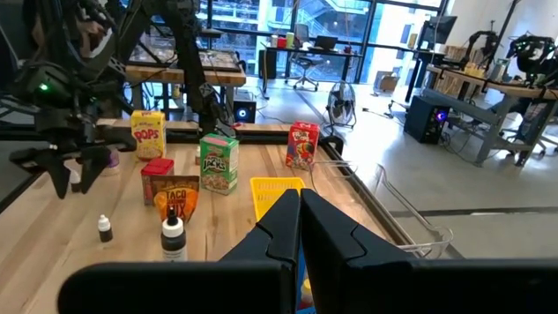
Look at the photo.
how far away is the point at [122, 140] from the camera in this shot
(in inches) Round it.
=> About 20 inches from the camera.
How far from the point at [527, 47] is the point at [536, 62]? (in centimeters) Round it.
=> roughly 17 centimeters
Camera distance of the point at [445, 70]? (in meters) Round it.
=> Roughly 3.36 meters from the viewpoint.
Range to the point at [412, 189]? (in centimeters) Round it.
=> Maybe 235 centimeters.
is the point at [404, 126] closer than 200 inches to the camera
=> Yes
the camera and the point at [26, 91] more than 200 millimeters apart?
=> Yes
